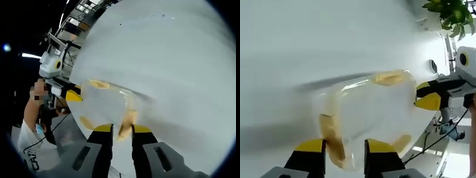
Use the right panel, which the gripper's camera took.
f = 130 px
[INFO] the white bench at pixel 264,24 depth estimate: 114 millimeters
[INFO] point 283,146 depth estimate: 135 millimeters
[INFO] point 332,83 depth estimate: 189 millimeters
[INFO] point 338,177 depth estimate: 196 millimeters
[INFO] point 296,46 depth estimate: 149 millimeters
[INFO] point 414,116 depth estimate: 391 millimeters
